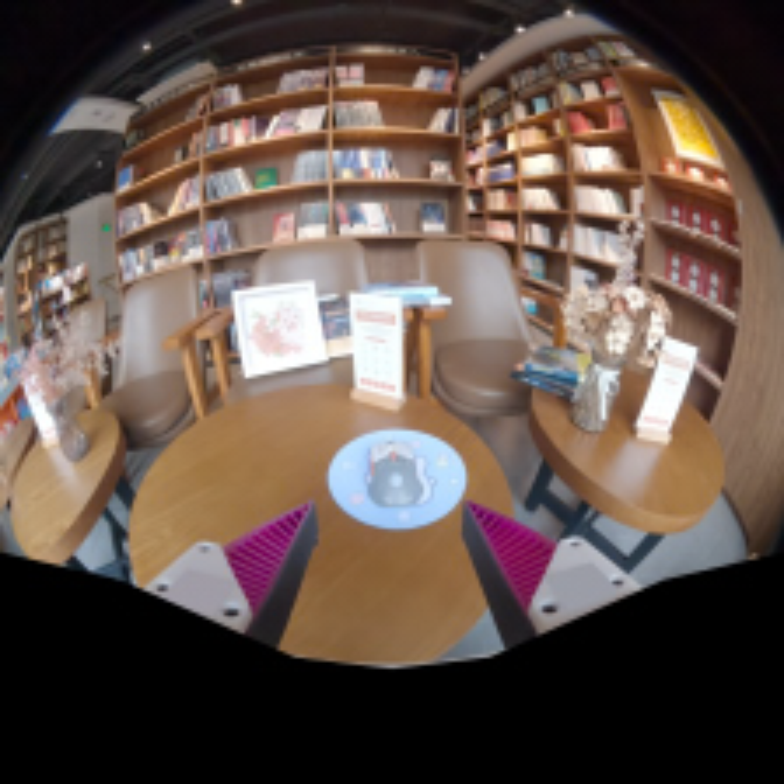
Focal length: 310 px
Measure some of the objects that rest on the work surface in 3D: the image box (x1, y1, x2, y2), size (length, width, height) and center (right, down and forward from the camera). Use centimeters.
1. round blue mat: [329, 430, 466, 528], [18.7, 18.7, 4.7], [0.7, 10.1, 42.7] cm

